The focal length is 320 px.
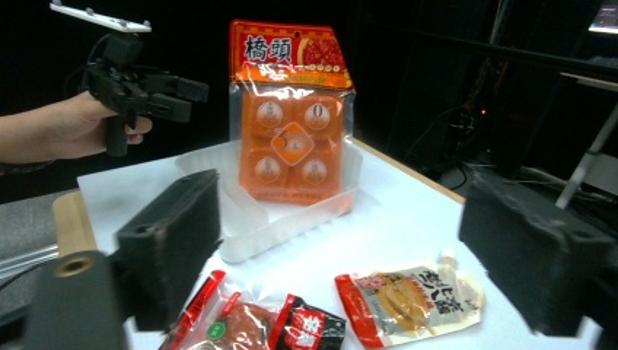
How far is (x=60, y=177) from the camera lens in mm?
1252

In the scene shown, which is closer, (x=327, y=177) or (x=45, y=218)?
(x=327, y=177)

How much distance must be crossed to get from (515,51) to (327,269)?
1.00 meters

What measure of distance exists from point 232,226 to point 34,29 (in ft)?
3.08

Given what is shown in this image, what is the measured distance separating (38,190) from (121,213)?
1.15 m

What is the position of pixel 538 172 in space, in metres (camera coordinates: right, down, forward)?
(1.359, -0.009, 1.857)

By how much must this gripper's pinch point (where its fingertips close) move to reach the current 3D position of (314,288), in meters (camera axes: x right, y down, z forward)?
(-0.002, 0.124, 0.251)

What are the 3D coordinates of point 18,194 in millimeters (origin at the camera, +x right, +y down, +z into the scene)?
(-1149, 80, 1247)

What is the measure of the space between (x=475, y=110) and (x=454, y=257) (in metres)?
1.76

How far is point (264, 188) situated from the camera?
0.47 metres

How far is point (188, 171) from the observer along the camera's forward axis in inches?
16.67

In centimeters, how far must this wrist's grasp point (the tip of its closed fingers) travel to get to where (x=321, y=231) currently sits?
34.2

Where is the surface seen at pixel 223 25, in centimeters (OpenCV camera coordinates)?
(-32.0, -56.3, 119.3)

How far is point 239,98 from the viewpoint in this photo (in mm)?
457

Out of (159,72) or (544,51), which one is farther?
(544,51)

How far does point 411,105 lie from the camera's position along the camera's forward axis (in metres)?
1.63

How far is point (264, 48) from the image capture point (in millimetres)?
456

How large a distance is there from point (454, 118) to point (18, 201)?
2.13 meters

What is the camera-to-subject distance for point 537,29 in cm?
157.4

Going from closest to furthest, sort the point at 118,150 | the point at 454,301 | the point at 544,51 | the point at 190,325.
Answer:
the point at 190,325, the point at 454,301, the point at 118,150, the point at 544,51

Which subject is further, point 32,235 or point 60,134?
point 32,235

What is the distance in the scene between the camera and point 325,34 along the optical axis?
46.2cm

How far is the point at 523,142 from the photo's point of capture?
154.6 cm

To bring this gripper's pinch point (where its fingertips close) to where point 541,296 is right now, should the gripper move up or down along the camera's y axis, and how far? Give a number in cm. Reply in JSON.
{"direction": "down", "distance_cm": 2.0}

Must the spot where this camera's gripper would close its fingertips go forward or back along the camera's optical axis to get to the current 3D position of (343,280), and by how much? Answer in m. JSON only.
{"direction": "forward", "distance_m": 0.250}

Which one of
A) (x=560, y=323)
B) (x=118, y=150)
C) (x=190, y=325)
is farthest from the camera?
(x=118, y=150)

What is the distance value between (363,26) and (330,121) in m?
1.20
